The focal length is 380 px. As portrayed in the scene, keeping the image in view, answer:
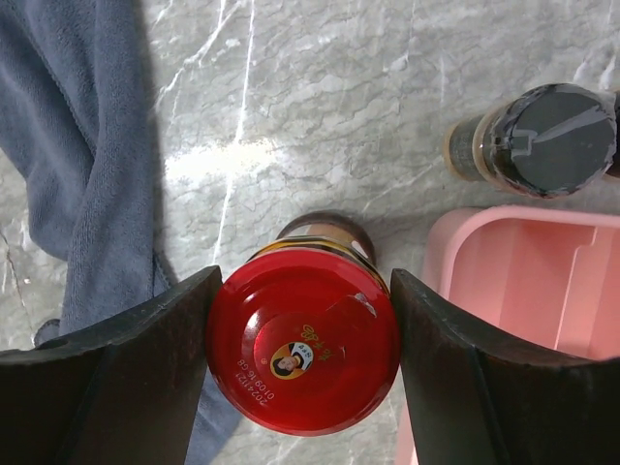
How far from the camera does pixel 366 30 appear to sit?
0.763 ft

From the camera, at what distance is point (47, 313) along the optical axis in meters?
0.285

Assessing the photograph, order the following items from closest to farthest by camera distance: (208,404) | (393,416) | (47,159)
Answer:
(393,416)
(208,404)
(47,159)

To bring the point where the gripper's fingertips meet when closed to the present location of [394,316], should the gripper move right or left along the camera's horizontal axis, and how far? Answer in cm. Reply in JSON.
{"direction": "right", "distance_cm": 2.5}

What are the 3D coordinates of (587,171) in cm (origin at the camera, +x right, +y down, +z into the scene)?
(9.7, -2.1, 13.5)

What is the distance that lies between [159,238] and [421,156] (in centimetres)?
18.7

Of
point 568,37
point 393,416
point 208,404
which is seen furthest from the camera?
point 568,37

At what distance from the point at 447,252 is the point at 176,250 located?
185mm

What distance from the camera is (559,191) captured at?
5.43 inches

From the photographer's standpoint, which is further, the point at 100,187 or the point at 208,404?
the point at 100,187

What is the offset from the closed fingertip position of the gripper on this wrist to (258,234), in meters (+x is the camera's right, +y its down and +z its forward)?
(-0.035, -0.015, 0.110)

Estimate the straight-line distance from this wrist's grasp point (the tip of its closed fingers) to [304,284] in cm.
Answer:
3.2

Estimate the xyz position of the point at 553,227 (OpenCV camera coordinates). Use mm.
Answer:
(149, -2, 238)

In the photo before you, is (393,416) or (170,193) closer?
(393,416)

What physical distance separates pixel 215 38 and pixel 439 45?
14.0cm

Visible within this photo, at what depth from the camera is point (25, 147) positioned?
9.97 inches

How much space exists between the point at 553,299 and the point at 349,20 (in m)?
0.220

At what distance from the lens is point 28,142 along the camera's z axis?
0.251m

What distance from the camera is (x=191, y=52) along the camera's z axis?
244 mm

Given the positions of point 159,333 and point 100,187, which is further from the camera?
point 100,187

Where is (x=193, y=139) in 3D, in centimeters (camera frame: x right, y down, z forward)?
(-8.3, -6.0, 25.3)

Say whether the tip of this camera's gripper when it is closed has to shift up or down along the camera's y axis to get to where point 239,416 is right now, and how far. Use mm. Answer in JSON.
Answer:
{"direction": "down", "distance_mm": 113}

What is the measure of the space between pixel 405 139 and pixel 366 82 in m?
0.043

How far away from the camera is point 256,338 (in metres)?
0.116

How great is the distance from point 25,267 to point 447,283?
11.69 inches

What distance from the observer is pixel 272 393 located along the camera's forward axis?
11.8cm

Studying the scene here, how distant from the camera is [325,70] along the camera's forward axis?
23.8 cm
